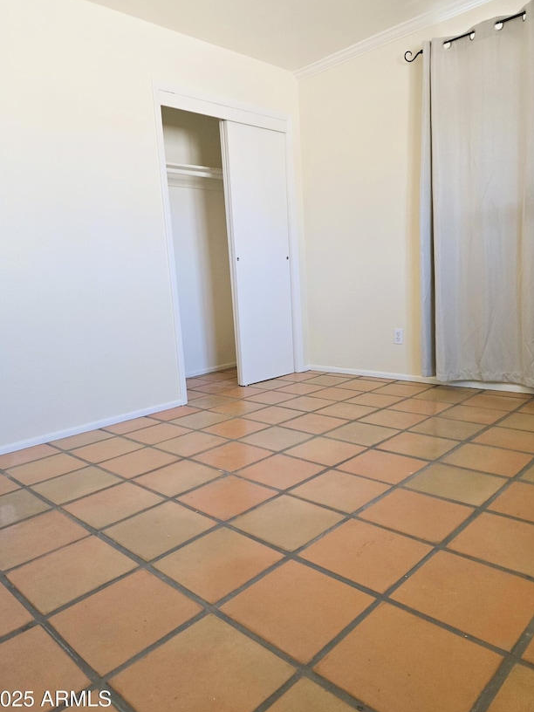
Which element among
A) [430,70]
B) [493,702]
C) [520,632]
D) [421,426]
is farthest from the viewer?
[430,70]

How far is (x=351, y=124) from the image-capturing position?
345 cm

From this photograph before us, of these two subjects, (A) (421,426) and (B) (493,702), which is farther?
(A) (421,426)

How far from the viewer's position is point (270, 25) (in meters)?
2.93

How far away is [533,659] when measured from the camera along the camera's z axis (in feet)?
3.14

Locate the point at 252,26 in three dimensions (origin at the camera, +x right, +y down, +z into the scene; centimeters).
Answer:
(-9, -198, 292)

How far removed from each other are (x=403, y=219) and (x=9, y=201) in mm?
2369

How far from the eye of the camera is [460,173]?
2877mm

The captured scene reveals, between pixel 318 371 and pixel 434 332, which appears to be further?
pixel 318 371

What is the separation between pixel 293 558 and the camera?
53.1 inches

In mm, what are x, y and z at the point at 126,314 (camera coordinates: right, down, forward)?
(-822, -241, 2816)

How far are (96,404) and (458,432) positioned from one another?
6.32 feet

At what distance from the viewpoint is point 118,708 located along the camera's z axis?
905 millimetres

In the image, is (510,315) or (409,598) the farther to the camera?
(510,315)

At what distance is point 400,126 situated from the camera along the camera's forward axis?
320 cm

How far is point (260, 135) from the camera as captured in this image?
3.52 m

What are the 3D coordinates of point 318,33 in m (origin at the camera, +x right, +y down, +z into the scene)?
(0.32, -2.05, 3.08)

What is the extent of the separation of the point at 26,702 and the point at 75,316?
197 cm

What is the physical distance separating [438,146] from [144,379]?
7.41 feet

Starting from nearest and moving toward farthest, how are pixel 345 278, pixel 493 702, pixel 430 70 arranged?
pixel 493 702 → pixel 430 70 → pixel 345 278

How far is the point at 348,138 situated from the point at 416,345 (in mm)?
1560

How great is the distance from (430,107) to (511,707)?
302 centimetres

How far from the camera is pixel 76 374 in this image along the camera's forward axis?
2622 mm
